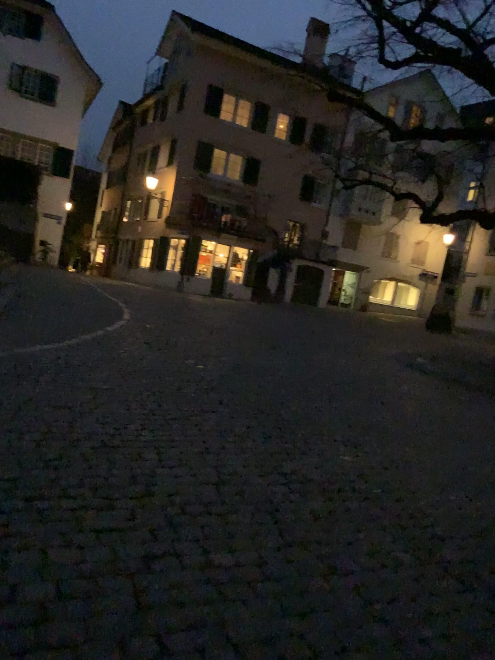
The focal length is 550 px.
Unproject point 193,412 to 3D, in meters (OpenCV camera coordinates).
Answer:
(-0.48, 0.81, 4.90)

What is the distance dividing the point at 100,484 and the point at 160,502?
14.2 inches

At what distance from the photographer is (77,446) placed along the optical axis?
3543 mm

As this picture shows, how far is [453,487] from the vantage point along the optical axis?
13.5 ft

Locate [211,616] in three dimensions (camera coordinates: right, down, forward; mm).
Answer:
(-132, 1103, 2051)

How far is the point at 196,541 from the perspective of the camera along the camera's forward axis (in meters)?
2.59

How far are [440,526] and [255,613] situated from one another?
169 cm

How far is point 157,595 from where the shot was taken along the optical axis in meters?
2.13

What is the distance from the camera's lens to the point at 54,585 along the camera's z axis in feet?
6.74

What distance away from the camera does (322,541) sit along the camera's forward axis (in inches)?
112

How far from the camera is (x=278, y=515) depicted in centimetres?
305

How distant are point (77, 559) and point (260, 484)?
145 centimetres

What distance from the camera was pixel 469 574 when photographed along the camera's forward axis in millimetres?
2738

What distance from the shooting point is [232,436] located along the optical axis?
4.41 meters

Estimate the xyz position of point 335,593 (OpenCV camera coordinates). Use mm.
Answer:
(384, 1171, 2363)
